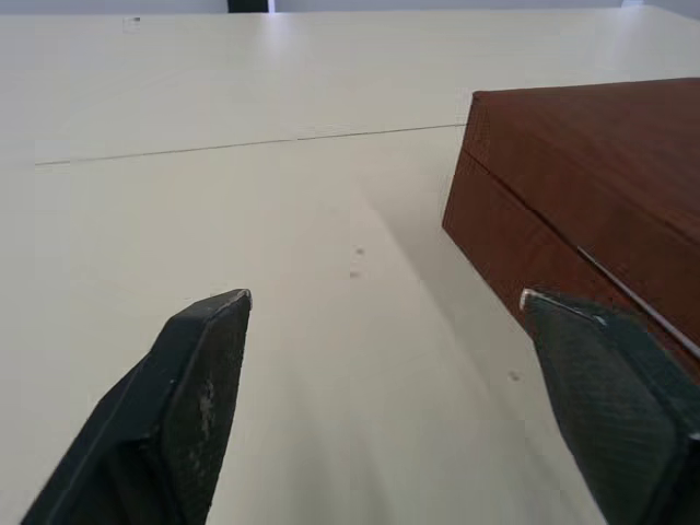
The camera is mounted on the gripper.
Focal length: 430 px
- camera-to-spot at pixel x=637, y=426 distance (cm): 6
- distance from camera to the spot at pixel x=493, y=201 (cm): 20
- more distant: the spot at pixel x=611, y=293 or the spot at pixel x=207, y=391: spot at pixel x=611, y=293
- the spot at pixel x=365, y=483 / the spot at pixel x=637, y=426 distance (cm): 10
- the spot at pixel x=654, y=341 distance from viewpoint (cm): 7
- nearer of the spot at pixel x=365, y=483 and the spot at pixel x=525, y=136: spot at pixel x=365, y=483
- 3D dist the spot at pixel x=525, y=136 to the spot at pixel x=654, y=341 (cm): 13
